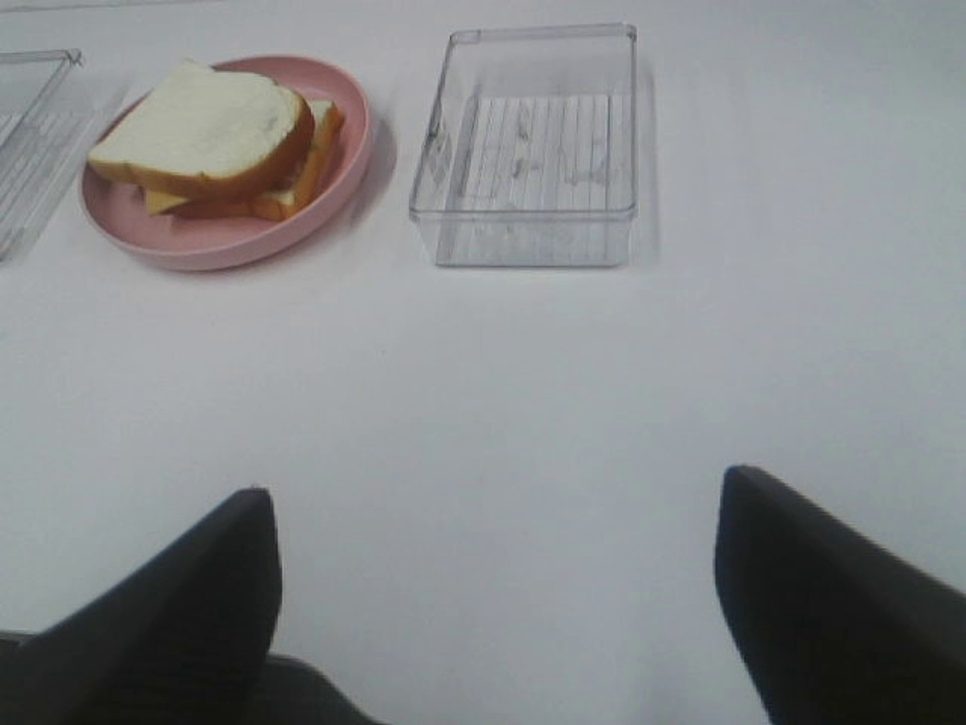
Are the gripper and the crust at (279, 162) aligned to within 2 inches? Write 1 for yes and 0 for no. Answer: 0
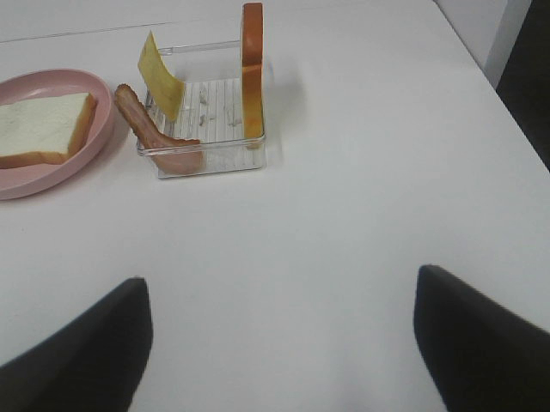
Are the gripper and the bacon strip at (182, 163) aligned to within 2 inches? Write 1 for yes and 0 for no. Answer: 0
